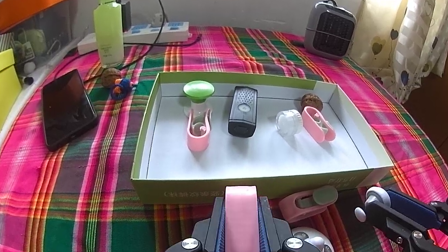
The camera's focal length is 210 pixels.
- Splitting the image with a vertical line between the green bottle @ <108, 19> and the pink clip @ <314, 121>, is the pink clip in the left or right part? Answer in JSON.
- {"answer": "right"}
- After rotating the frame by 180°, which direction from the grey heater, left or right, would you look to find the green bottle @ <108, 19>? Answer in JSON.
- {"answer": "right"}
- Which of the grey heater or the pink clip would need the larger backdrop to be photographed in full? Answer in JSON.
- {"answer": "the grey heater"}
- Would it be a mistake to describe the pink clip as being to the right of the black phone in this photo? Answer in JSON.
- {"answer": "no"}
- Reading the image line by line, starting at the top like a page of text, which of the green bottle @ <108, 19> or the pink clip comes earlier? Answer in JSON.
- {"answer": "the green bottle"}
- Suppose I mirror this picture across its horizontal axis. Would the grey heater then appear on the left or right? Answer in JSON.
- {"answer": "right"}
